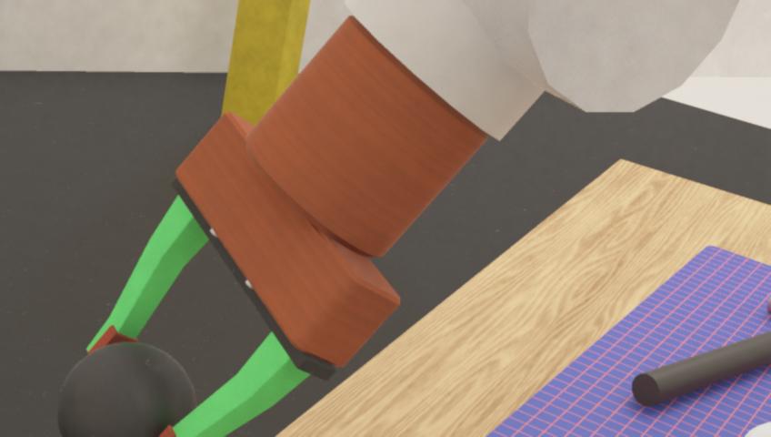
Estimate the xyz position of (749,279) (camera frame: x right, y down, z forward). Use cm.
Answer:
(34.3, 5.7, 132.6)

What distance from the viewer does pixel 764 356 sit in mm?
1119

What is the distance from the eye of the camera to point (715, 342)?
1.170 m

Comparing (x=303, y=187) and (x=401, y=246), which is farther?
(x=401, y=246)

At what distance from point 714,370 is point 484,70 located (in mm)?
624

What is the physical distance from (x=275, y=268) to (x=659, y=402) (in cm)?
56.5

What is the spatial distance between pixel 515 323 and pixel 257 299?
610mm

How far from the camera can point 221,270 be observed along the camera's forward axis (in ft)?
10.804

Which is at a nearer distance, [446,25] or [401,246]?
[446,25]

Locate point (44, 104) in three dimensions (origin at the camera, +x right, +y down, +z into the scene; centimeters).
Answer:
(-101.1, -33.8, 416.2)

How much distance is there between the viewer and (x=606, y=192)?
1.492m

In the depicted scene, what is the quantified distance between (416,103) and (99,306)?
2578 millimetres

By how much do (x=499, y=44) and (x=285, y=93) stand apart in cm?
9.2

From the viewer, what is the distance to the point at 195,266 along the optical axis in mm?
3290

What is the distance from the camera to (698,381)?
3.467 ft

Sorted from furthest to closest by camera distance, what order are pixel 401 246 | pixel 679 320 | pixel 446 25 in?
pixel 401 246 > pixel 679 320 > pixel 446 25

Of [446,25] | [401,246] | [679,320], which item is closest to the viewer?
[446,25]

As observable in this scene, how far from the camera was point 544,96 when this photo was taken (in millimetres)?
5331

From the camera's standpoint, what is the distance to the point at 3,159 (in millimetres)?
3688

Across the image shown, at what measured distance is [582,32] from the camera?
48.8cm

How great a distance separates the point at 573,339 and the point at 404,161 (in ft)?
2.072

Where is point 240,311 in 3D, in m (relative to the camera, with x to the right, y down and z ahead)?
(-0.321, 0.206, 3.109)
